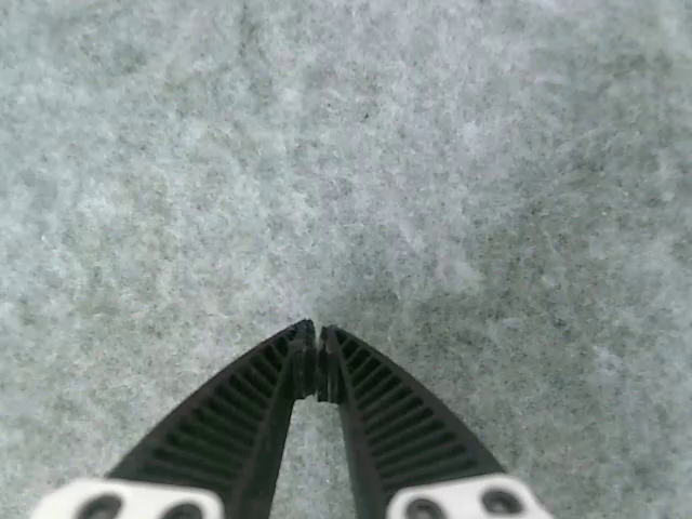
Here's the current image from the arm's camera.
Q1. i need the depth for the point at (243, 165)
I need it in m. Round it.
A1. 0.14 meters

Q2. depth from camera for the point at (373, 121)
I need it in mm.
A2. 139 millimeters

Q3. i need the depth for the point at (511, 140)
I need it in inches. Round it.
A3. 5 inches

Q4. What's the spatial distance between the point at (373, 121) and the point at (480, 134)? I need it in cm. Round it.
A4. 3 centimeters

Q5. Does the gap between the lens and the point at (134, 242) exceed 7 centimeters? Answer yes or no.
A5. Yes

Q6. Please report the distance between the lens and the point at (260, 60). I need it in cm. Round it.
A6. 14 centimeters

